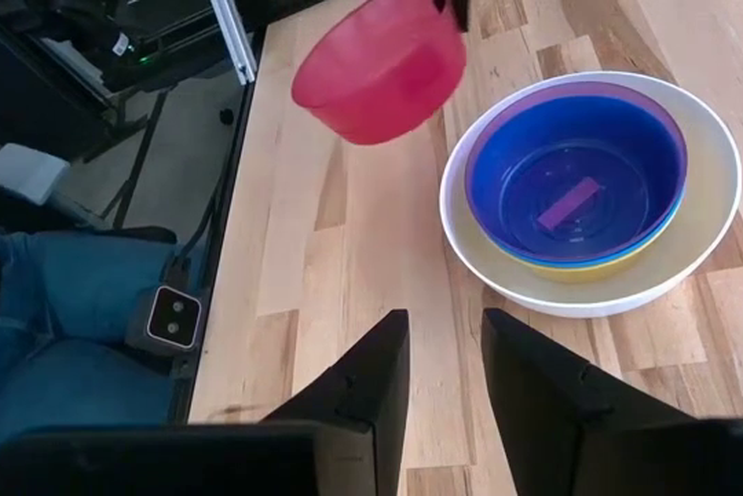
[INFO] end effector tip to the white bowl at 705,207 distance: 18.1 centimeters
